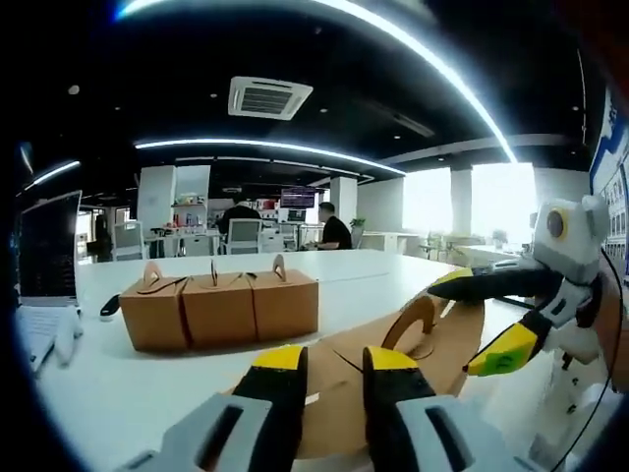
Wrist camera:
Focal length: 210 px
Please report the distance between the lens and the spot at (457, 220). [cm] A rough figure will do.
approximately 387 centimeters
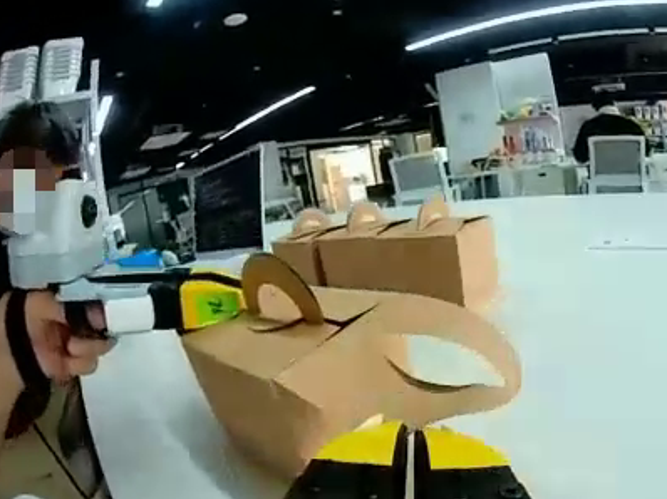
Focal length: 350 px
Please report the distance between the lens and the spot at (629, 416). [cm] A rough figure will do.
approximately 13 centimeters
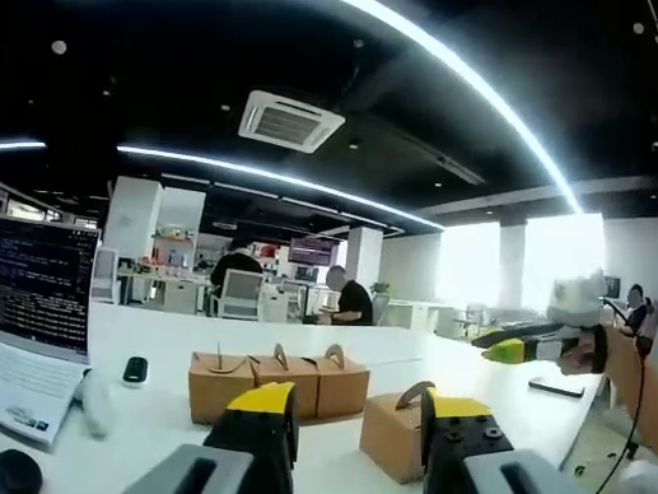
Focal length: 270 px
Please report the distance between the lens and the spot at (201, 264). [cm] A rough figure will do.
approximately 539 centimeters
